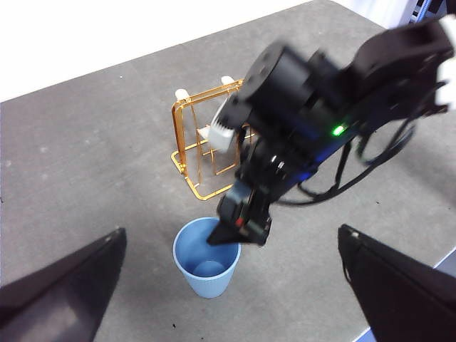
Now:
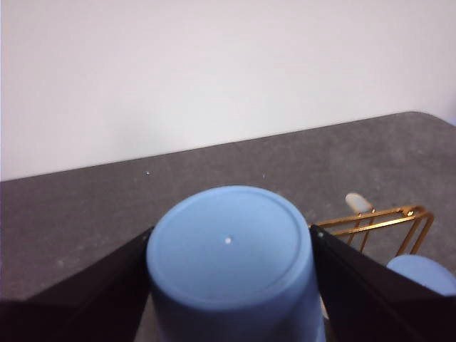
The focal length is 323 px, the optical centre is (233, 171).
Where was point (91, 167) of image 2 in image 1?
[73, 78]
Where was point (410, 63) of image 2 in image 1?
out of view
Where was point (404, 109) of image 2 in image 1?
out of view
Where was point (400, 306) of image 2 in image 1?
on the gripper
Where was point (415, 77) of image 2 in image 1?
out of view
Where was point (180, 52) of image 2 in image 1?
out of view
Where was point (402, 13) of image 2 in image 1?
out of view
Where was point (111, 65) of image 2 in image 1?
out of view
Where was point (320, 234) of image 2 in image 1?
on the gripper
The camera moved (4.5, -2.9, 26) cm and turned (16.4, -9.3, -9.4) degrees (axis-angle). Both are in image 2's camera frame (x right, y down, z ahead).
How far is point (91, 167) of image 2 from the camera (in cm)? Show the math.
Match in image 1: (73, 78)
Lens distortion: small
Corrected for the turn = (73, 78) rotated by (-16.4, 9.3, 9.4) degrees = (148, 157)
Disparity in x = 148 - 91 = 57 px
Pixels from centre = 148 - 233 = -85 px
Depth = (focal length · move right - pixels from centre · move ahead) / disparity = (323 · 4.5 - (-85) · 26) / 57 = (1453.5 - (-2210)) / 57 = 3663.5 / 57 = 64.3 cm
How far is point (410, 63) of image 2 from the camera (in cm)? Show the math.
Match in image 1: out of view, so can't triangulate
Estimated depth ≈ 77.9 cm
